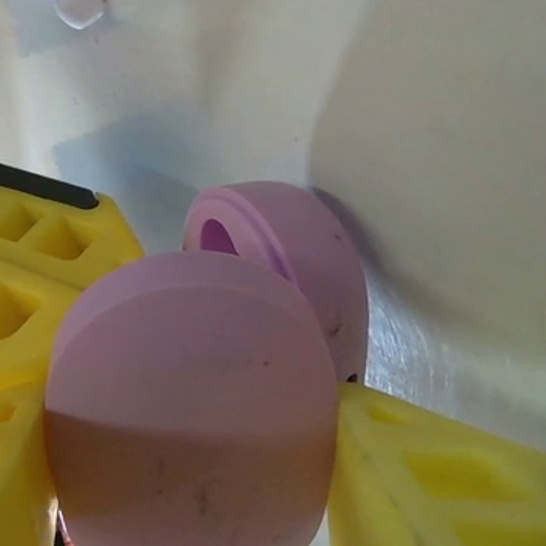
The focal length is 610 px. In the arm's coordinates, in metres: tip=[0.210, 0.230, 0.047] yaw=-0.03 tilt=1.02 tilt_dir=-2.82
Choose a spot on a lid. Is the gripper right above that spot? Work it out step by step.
Lid: pixel (188, 414)
Where the gripper would land: (370, 304)
Gap right in the image ≈ 0.007 m (measured in the arm's xy plane; from this camera angle, the point appears left of the landing spot)
Gap up in the image ≈ 0.016 m (measured in the arm's xy plane; from this camera angle, the point appears below the landing spot)
Image right, in the arm's axes = (cos(yaw), sin(yaw)) = (cos(-0.03), sin(-0.03)) = (1.000, -0.030)
Image up, in the arm's axes = (-sin(yaw), cos(yaw)) = (0.030, 1.000)
Move = gap right × image right + gap up × image up = 0.007 × (1.000, -0.030) + 0.016 × (0.030, 1.000) = (0.007, 0.016) m
Target = tip + move = (0.210, 0.230) + (0.007, 0.016) = (0.217, 0.246) m
Distance to move = √(0.007² + 0.016²) = 0.017 m
Lined up (within 0.02 m)? 0.017 < 0.02, so yes
